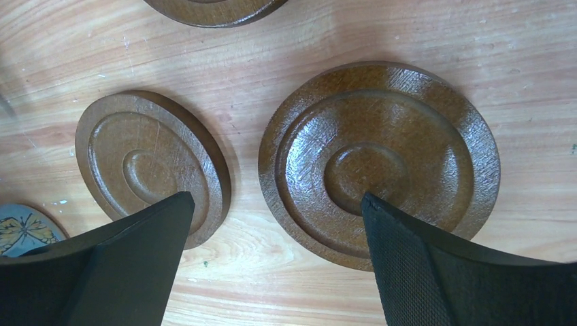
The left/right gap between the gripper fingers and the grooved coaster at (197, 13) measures 1.4 in to the left.
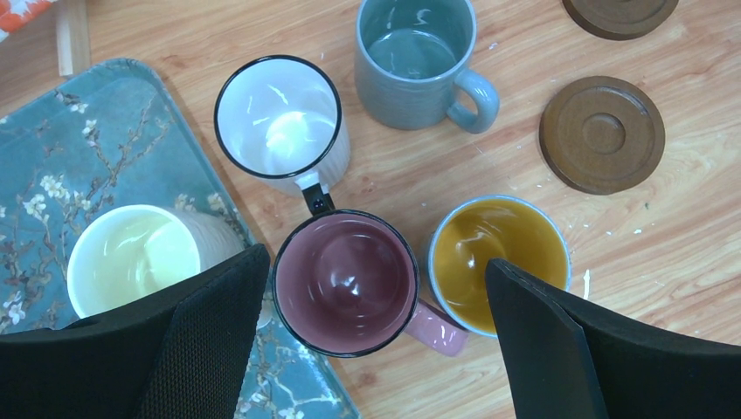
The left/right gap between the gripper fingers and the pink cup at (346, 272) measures 1.1 in to the left.
